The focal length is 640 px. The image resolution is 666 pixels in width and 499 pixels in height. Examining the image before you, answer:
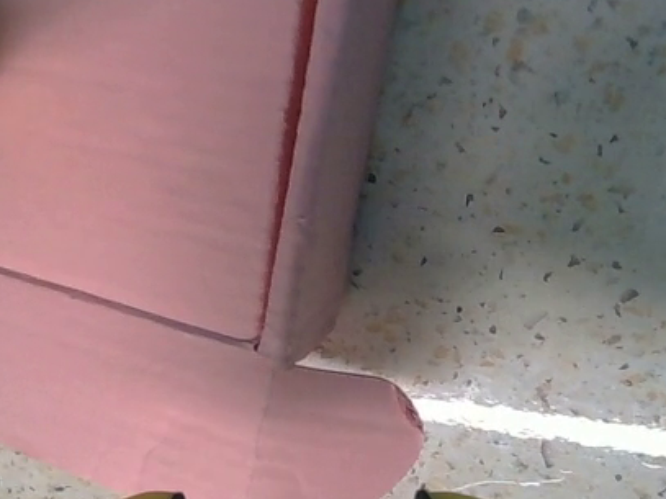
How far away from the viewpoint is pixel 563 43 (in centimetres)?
13.0

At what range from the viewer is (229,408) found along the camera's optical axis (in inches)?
4.83

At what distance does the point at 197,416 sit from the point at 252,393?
14 millimetres

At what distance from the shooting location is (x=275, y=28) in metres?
0.11

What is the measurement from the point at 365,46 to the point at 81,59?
54mm

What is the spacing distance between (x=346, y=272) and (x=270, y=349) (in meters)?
0.04

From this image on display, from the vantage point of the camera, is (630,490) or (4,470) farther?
(4,470)

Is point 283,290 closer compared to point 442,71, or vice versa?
point 283,290

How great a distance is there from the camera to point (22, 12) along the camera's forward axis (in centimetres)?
12.4

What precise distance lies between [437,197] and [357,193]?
18 millimetres

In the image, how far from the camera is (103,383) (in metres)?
0.13

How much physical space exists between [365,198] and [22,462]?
0.15 m

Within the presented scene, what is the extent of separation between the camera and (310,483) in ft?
0.40

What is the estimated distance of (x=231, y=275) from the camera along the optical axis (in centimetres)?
11.8

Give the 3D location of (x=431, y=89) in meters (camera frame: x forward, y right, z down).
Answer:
(0.140, 0.021, -0.034)

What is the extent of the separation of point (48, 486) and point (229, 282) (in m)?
0.13

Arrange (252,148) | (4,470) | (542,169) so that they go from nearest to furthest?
1. (252,148)
2. (542,169)
3. (4,470)

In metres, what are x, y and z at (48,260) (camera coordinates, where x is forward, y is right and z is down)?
(0.131, -0.060, 0.002)

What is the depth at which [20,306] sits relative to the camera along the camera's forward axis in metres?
0.14

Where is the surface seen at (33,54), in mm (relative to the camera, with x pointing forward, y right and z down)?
(124, -59, -38)

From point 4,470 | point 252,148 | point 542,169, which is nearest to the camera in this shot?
point 252,148

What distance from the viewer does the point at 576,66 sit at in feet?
0.43

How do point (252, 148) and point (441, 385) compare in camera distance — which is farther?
point (441, 385)
